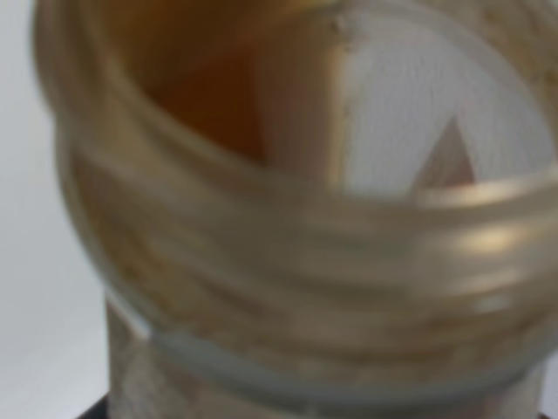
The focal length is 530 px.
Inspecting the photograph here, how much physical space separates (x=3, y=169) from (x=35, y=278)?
2.96 inches

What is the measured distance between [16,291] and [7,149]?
82mm

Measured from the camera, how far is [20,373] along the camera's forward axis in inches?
12.16

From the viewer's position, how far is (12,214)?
0.254 meters

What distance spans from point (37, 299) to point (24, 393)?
6.7cm

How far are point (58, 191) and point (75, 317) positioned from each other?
0.333ft

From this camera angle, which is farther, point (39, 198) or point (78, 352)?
point (78, 352)

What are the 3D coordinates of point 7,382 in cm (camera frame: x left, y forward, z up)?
(15.4, 30.1, -9.7)

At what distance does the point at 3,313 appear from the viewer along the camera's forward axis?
27.6 centimetres

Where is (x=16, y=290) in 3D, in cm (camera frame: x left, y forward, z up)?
(13.7, 27.8, -4.1)

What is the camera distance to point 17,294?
27.9cm

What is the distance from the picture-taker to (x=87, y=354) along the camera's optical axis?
37.5cm

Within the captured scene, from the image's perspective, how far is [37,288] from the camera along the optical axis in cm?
29.4

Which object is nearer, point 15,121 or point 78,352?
point 15,121

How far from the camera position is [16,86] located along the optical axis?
22.6cm

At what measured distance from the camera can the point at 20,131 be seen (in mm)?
238

